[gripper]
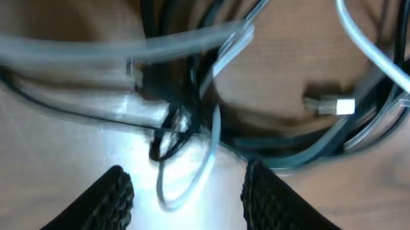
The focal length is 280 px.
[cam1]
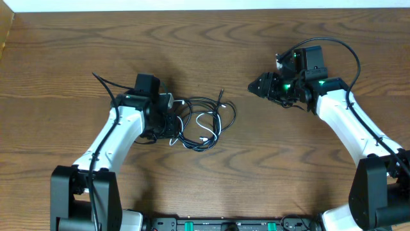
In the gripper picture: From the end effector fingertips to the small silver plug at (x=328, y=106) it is 10.9 cm.
